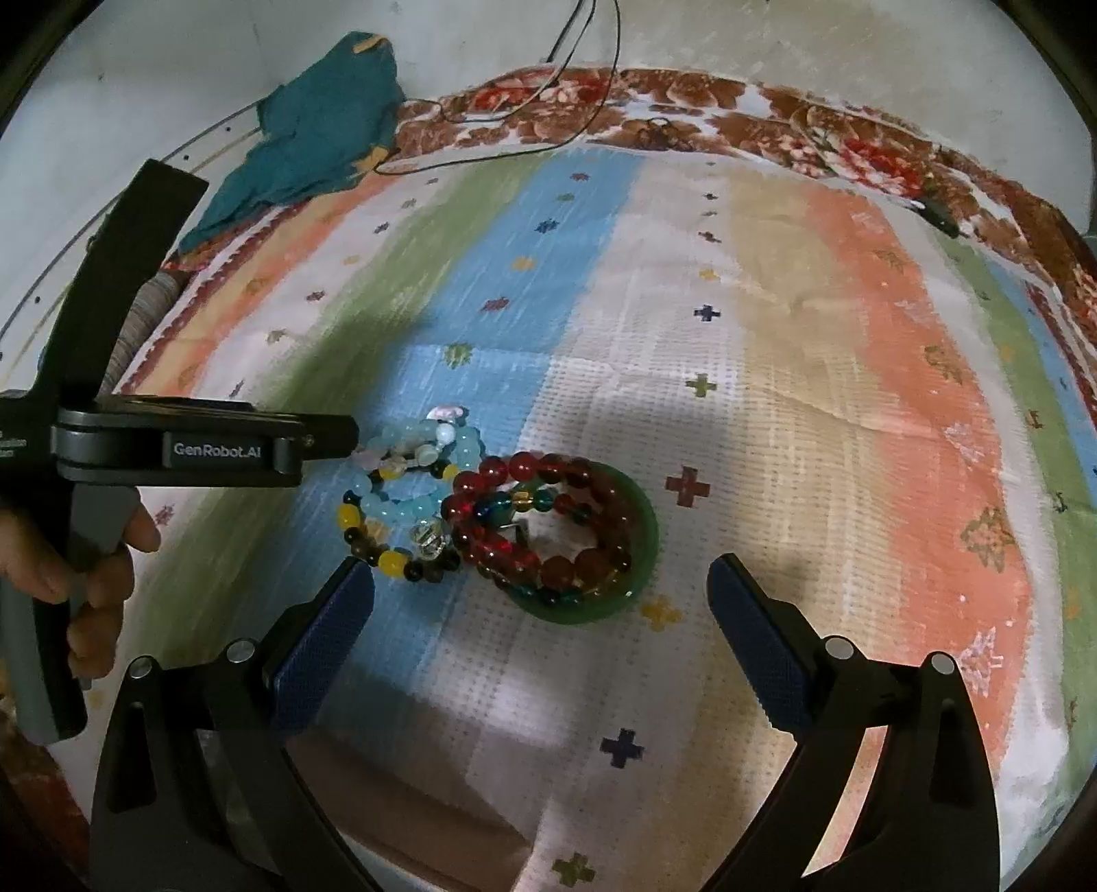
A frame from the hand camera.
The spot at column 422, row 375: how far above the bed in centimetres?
Approximately 0.0 centimeters.
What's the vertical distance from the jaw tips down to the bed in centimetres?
Approximately 4.3 centimeters.
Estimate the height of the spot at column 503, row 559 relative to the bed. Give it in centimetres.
Approximately 2.0 centimeters.
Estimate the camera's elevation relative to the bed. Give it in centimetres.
Approximately 17.0 centimeters.
